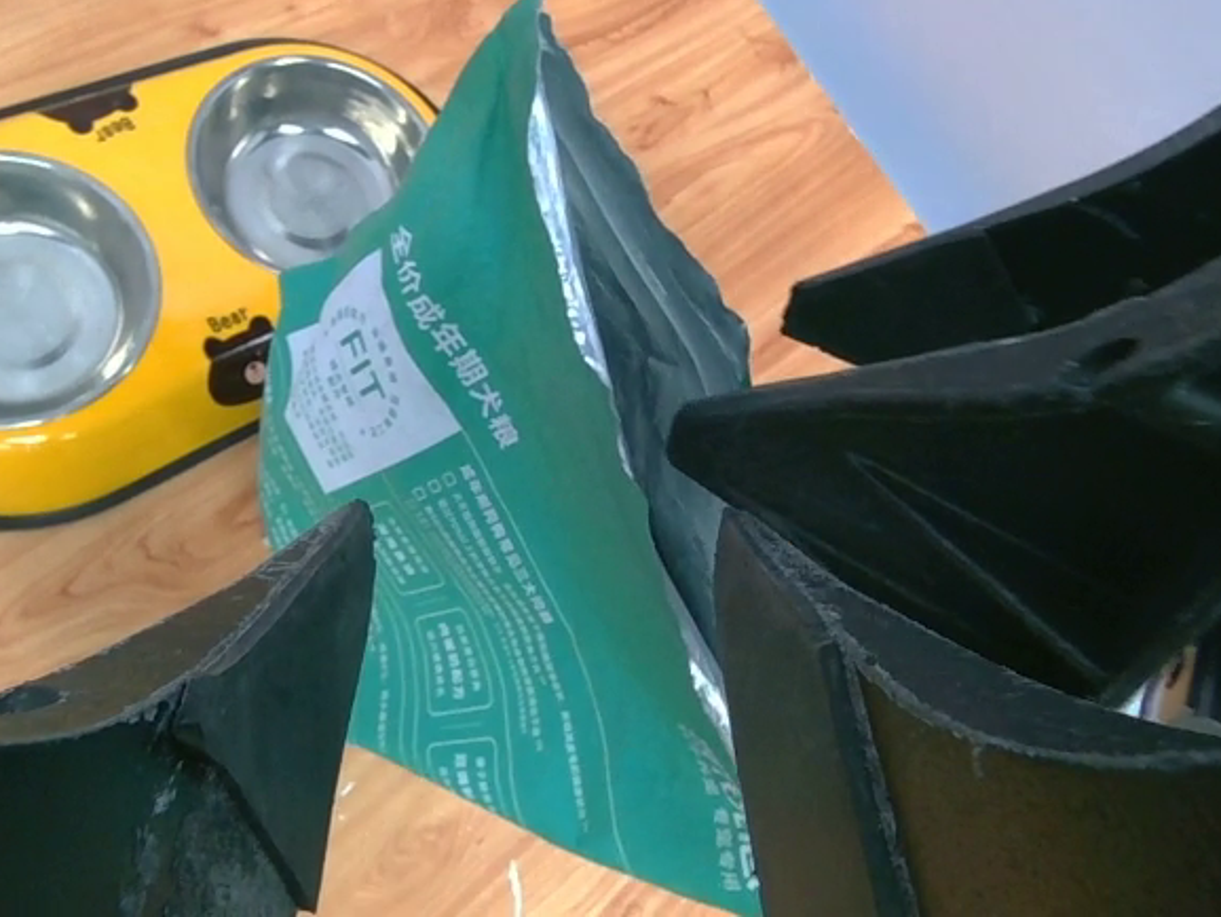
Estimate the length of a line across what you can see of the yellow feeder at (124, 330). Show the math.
True size: about 20.0 cm
Edges: (56, 96), (167, 473)
Size in the image = sqrt((167 - 56)^2 + (473 - 96)^2) = 393 px
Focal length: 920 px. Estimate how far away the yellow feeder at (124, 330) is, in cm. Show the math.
Distance = focal length * true size / size in the image = 920 * 20.0 / 393 = 46.8 cm
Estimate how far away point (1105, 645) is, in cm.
12.3
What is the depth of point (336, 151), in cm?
54.5
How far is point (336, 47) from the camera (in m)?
0.574
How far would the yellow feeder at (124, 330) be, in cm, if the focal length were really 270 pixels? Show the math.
Distance = focal length * true size / size in the image = 270 * 20.0 / 393 = 13.7 cm
